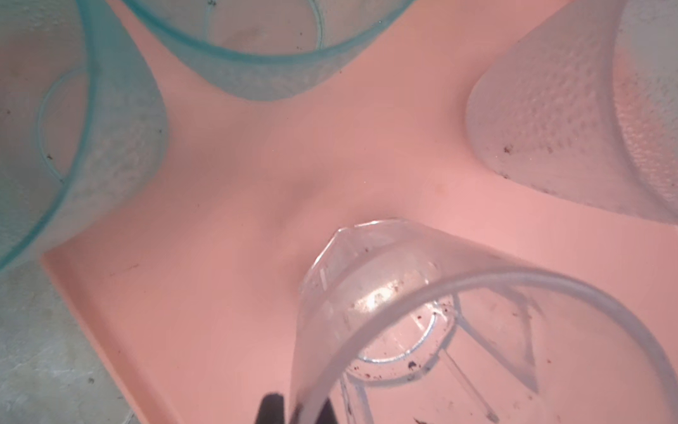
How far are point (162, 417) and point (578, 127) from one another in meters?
0.19

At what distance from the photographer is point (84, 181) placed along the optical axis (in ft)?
0.24

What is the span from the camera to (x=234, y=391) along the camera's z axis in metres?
0.20

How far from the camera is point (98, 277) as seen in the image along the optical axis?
7.24 inches

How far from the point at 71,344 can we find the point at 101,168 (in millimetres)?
148

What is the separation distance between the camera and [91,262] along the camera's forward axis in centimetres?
18.3

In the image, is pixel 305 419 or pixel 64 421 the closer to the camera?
pixel 305 419

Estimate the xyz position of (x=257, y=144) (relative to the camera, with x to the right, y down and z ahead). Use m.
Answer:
(-0.038, -0.029, 0.191)

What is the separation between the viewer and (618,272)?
232mm

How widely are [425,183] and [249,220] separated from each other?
0.09 metres

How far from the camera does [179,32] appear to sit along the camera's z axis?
7.1 centimetres

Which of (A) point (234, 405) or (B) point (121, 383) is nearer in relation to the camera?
(B) point (121, 383)

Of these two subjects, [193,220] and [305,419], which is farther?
[193,220]

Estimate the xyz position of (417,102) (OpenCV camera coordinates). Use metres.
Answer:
(0.036, -0.049, 0.203)

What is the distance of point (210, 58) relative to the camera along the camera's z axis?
7.4 cm

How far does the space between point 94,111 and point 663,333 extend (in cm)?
27.8

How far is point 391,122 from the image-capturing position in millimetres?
202

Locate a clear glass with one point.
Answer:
(488, 374)
